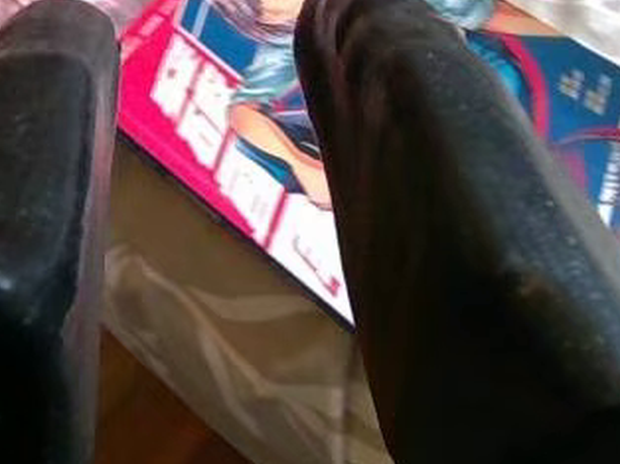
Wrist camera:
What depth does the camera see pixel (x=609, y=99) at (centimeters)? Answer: I'd estimate 33 centimeters.
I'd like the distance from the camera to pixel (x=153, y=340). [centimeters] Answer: The depth is 38 centimeters.
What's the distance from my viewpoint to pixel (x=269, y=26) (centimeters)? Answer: Looks like 34 centimeters.
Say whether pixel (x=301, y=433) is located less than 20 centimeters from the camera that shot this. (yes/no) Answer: no
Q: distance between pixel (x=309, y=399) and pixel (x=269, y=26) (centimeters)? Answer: roughly 16 centimeters
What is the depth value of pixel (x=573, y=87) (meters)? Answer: Roughly 0.33 meters from the viewpoint.
